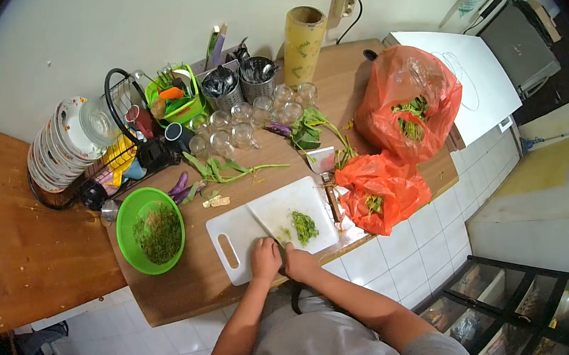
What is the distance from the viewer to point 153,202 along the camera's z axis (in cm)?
63.7

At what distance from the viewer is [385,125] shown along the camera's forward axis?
54.2cm

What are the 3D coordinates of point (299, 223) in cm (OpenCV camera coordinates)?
(4.5, 13.8, 64.8)

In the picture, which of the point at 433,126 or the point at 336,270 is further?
the point at 336,270

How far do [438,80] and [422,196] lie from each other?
0.40 meters

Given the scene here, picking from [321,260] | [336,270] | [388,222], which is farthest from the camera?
[336,270]

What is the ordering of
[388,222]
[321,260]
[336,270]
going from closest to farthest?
[388,222] < [321,260] < [336,270]

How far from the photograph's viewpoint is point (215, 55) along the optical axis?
0.52m

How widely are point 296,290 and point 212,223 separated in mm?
331

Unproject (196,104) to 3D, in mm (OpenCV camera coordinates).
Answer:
(-267, -228, 606)

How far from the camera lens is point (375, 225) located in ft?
2.01

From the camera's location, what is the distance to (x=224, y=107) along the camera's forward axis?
632 mm

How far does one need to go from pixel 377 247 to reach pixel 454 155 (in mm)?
1114

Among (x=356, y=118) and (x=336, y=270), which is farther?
(x=336, y=270)

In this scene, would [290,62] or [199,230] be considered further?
[199,230]

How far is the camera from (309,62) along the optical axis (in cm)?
57.3

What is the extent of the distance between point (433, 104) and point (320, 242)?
1.957 feet

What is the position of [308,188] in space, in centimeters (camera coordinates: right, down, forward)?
(7.3, 3.3, 67.2)

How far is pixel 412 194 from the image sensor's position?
0.57 meters

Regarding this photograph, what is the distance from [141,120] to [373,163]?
74.6cm

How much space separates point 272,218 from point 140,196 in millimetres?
461

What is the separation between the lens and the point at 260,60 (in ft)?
2.07

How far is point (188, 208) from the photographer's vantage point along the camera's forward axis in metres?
0.65
